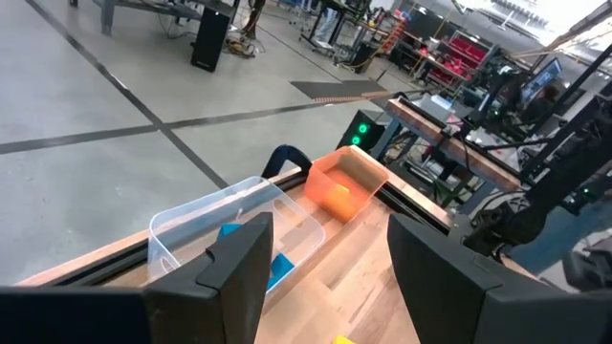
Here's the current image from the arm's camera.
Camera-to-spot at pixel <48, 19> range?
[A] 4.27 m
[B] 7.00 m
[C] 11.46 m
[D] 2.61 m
[D]
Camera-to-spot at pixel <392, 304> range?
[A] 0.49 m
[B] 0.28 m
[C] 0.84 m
[A]
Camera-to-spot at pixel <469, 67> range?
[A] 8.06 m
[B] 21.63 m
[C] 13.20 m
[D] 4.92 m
[D]
